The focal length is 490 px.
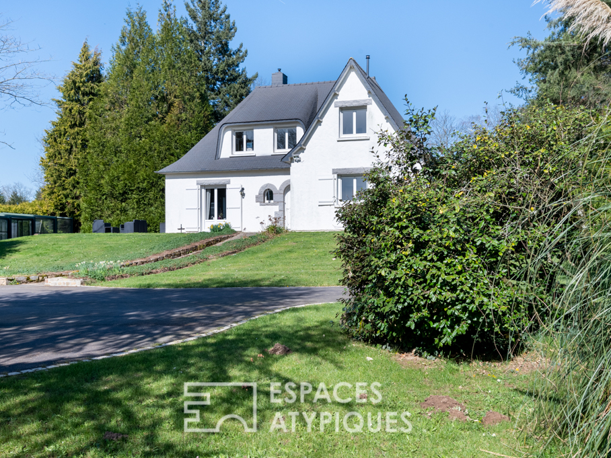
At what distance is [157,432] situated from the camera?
385cm

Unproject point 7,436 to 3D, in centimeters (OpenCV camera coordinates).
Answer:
(-227, 159, 368)

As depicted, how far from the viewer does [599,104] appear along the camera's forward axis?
4.75 m

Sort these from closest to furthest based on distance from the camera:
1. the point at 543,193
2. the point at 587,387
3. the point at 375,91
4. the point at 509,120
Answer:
the point at 587,387 < the point at 543,193 < the point at 509,120 < the point at 375,91

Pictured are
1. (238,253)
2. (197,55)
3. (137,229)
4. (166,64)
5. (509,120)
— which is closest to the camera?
(509,120)

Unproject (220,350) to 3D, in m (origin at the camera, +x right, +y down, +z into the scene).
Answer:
(-1.02, 1.45, 5.81)

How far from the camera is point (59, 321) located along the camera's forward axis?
795 centimetres

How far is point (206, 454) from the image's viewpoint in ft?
11.8

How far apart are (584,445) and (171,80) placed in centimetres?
3676

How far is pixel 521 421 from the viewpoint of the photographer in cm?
408

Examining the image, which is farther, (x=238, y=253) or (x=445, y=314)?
(x=238, y=253)

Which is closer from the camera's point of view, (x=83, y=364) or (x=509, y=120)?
(x=83, y=364)

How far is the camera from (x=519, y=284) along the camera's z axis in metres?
4.42

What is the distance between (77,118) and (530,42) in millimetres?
32809

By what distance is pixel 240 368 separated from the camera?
16.9 feet

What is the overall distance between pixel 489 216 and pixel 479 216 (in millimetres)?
103

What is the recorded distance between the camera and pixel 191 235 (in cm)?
2264

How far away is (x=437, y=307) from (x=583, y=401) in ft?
7.23

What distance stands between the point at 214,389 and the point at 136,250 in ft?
54.9

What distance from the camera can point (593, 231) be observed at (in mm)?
3189

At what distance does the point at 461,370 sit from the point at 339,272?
8833mm

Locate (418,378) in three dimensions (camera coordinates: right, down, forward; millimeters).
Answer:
(1183, 1560, 5113)

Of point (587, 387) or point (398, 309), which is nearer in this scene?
point (587, 387)
